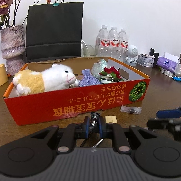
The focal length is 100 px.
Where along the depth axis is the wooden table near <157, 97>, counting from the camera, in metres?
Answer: I'd estimate 0.289 m.
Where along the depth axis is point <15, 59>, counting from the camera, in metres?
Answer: I'd estimate 0.380 m.
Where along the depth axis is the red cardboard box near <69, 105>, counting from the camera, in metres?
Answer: I'd estimate 0.185 m.
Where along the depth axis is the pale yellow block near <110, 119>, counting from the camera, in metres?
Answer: I'd estimate 0.188 m.
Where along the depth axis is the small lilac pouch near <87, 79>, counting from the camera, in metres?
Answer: I'd estimate 0.305 m.
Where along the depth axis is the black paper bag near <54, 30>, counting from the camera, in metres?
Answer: I'd estimate 0.376 m.
